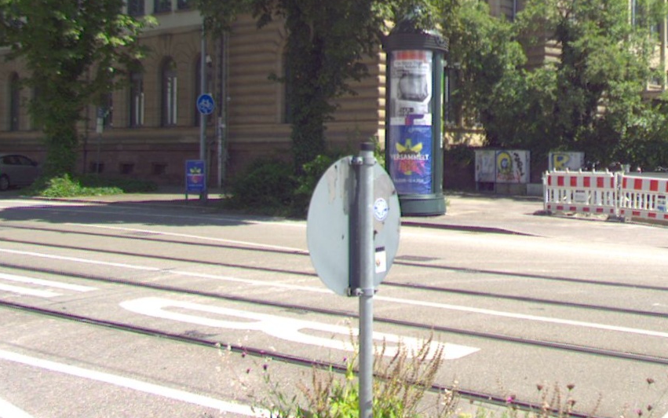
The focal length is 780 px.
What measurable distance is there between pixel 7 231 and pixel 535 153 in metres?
16.0

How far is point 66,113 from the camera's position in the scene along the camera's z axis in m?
28.6

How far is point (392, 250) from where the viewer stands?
1314 centimetres

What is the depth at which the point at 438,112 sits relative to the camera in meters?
19.0

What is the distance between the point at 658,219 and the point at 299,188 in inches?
362

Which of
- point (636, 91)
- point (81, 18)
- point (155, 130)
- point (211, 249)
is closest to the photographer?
point (211, 249)

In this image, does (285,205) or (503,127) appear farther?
(503,127)

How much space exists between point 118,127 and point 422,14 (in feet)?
71.1

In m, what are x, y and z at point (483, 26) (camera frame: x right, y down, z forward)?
(5.16, -6.15, 26.44)

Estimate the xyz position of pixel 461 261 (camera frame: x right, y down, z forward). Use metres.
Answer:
(1.87, 0.74, 11.37)

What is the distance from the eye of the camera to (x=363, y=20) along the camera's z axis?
21619 mm

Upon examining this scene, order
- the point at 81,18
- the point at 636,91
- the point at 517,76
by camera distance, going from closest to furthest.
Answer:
the point at 636,91, the point at 517,76, the point at 81,18

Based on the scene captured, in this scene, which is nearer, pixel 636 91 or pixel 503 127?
pixel 636 91

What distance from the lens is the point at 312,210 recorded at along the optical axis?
19748 mm

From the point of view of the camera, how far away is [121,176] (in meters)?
36.6

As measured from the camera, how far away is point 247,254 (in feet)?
42.0

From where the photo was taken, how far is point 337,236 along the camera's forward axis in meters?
16.0

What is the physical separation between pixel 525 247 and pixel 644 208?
803cm

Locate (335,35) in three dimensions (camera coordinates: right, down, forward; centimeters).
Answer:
(6, -420, 1960)

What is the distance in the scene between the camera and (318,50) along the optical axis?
69.2ft

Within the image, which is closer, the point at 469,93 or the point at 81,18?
the point at 469,93

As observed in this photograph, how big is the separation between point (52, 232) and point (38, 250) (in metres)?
3.25

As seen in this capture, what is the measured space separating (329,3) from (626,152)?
1034 centimetres
